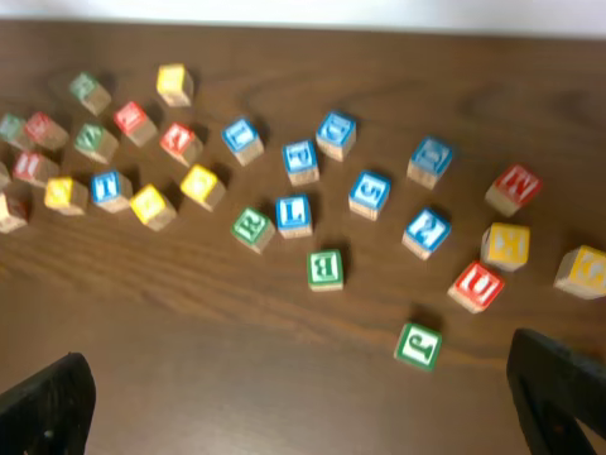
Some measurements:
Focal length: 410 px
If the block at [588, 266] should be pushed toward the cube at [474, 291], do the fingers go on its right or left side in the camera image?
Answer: Right.
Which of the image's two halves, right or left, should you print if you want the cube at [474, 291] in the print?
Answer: Right.
